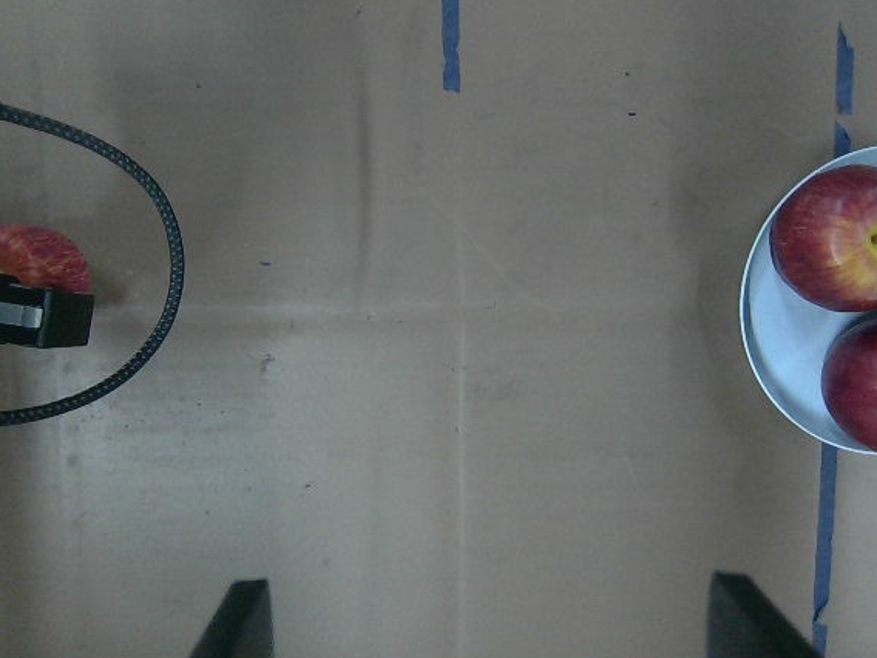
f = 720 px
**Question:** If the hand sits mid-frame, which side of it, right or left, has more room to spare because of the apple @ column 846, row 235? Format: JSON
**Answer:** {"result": "left"}

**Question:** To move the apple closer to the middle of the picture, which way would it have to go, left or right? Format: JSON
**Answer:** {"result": "left"}

